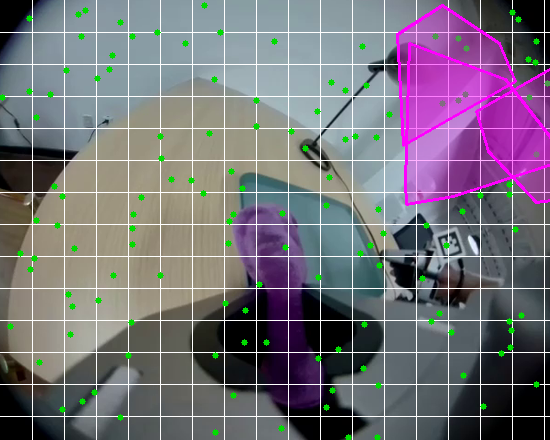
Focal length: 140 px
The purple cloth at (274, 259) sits 101 mm from the camera.
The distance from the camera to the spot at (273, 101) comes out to 596 mm.
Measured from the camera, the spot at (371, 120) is 748 mm away.
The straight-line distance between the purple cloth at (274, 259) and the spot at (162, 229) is 116 mm.
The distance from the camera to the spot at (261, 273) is 100 mm.
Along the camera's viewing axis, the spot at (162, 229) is 117 mm out.
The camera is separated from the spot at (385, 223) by 601 mm.
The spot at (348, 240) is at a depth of 301 mm.
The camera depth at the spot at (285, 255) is 102 mm.
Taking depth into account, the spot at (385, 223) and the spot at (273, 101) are 857 mm apart.
